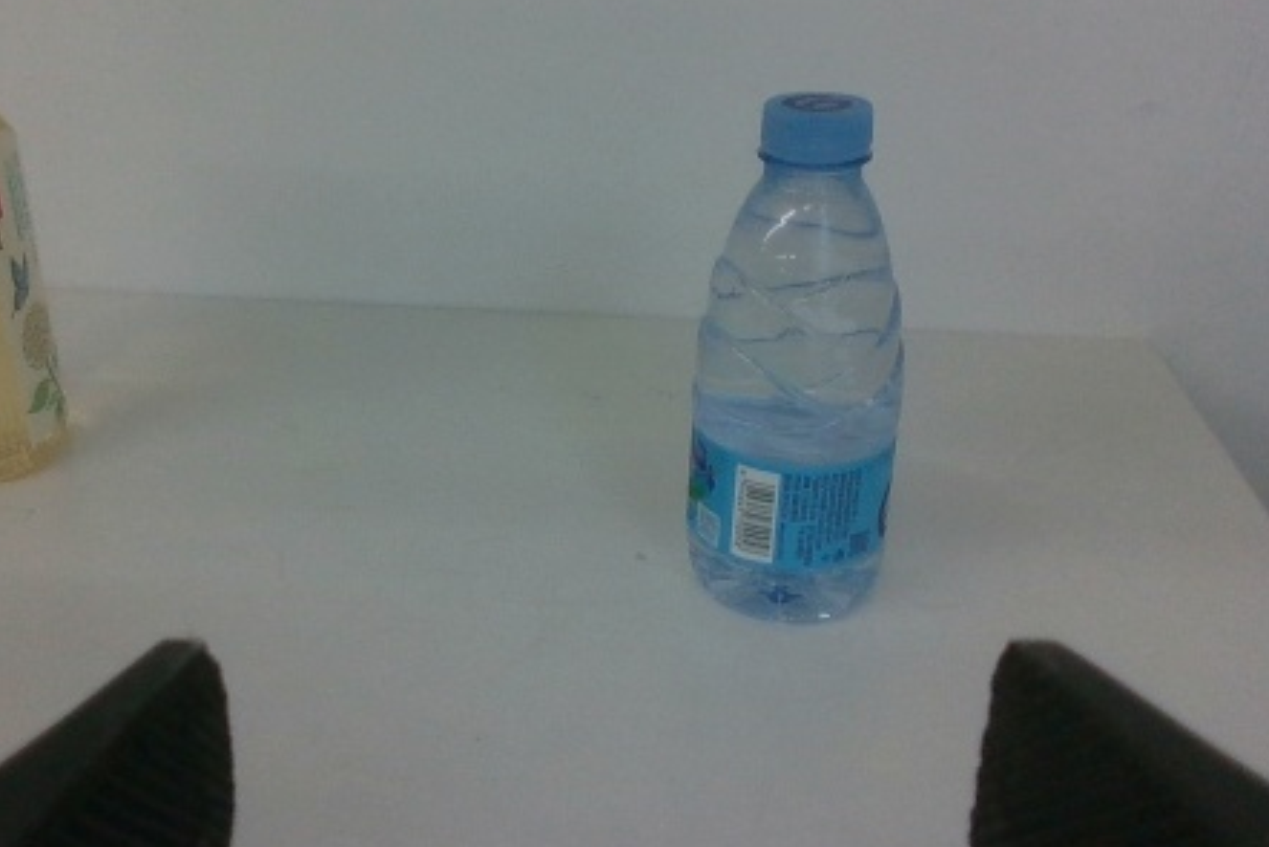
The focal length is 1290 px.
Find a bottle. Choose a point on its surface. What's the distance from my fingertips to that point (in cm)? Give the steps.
Where the fingertips would meet: pixel (606, 736), depth ≈ 11.9 cm
Bottle: pixel (796, 383), depth ≈ 38.3 cm
Ahead = object depth - fingertip depth = 38.3 - 11.9 = 26.4 cm
Right of the fingertips ≈ 7.2 cm
Down from the fingertips ≈ -3.3 cm
Total distance = sqrt(ahead^2 + right^2 + down^2) = sqrt(26.4^2 + 7.2^2 + (-3.3)^2) = 27.6 cm
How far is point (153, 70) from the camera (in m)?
0.621
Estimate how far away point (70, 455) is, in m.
0.529
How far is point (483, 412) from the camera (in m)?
0.562
